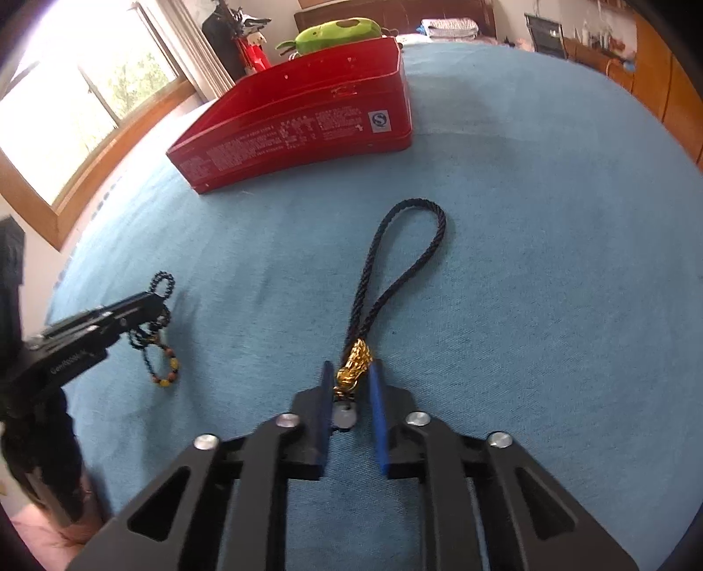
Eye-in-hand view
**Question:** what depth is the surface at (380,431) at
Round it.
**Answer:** 0.08 m

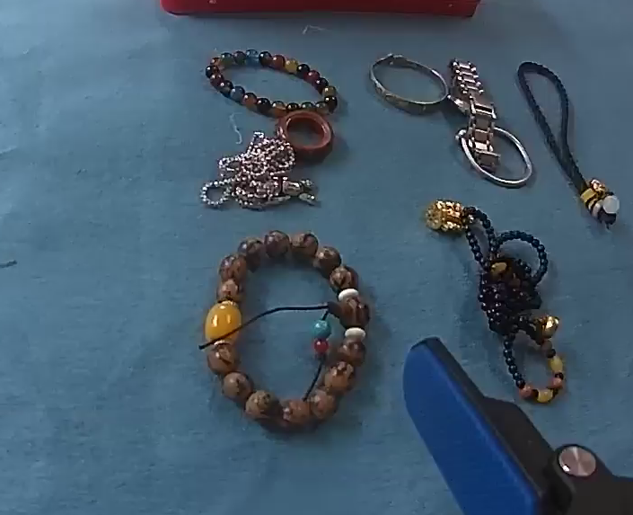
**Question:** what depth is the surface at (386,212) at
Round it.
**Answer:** 0.26 m

